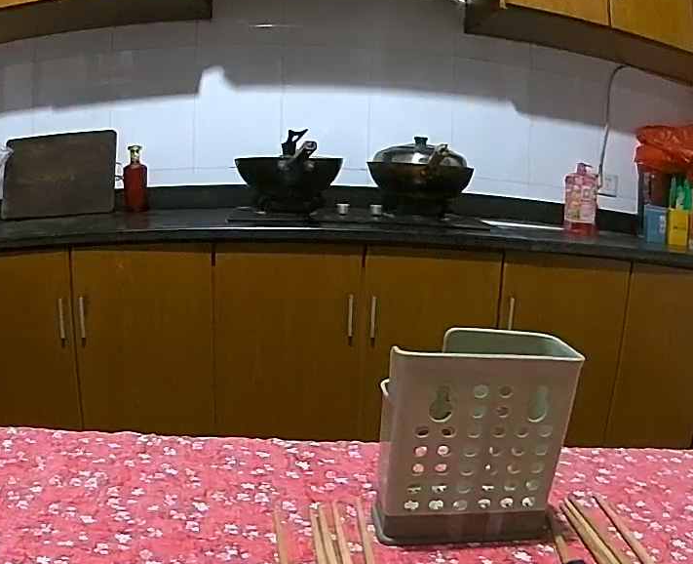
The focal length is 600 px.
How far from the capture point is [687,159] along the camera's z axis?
1.92m

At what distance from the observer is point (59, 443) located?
506 mm

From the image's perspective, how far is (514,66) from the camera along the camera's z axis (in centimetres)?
206.6

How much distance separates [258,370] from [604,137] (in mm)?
1592

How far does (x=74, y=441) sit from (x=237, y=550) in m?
0.24

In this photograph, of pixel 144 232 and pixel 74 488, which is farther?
pixel 144 232

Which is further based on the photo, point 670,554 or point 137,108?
point 137,108

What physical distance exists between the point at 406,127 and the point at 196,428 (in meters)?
1.23

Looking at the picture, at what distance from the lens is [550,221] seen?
214.7cm

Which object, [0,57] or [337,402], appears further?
[0,57]

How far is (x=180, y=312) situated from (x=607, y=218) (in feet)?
5.32

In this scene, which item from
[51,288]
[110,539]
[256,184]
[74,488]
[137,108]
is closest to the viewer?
[110,539]

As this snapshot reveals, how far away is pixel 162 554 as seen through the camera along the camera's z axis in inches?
14.04

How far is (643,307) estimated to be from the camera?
164.0 centimetres

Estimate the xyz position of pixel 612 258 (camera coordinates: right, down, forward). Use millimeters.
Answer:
(762, -96, 1609)

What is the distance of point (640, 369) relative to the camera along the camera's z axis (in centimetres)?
166.9

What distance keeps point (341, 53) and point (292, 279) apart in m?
0.94

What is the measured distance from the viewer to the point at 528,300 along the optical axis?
1595 millimetres

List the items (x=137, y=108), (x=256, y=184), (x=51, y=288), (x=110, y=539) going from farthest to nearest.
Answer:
(x=137, y=108) → (x=256, y=184) → (x=51, y=288) → (x=110, y=539)

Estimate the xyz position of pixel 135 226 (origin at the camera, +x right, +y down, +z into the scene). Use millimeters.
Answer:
(-549, -160, 1515)

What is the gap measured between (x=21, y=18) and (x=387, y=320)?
1.51 m

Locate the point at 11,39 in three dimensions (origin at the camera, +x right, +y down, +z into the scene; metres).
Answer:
(-1.172, -0.950, 1.818)

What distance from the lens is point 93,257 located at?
144.0cm
